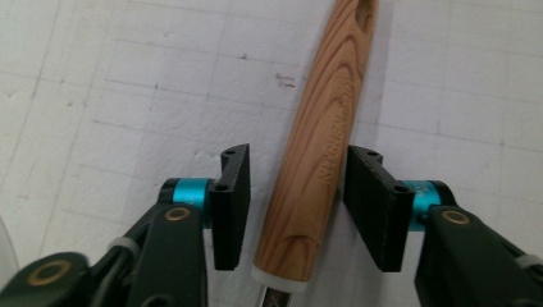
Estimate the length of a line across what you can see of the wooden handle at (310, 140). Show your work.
Real size ~ 2.1 cm
Edge pixels: (290, 134), (346, 151)
Apparent size = sqrt((346 - 290)**2 + (151 - 134)**2) = 59 px
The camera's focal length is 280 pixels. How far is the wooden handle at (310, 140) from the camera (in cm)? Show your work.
Depth = focal length * real size / apparent size = 280 * 2.1 / 59 = 10.0 cm
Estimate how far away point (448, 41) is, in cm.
11.4
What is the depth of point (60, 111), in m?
0.120
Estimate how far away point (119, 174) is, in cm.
11.3
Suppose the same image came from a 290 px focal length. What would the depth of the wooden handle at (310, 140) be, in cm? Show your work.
Depth = focal length * real size / apparent size = 290 * 2.1 / 59 = 10.3 cm
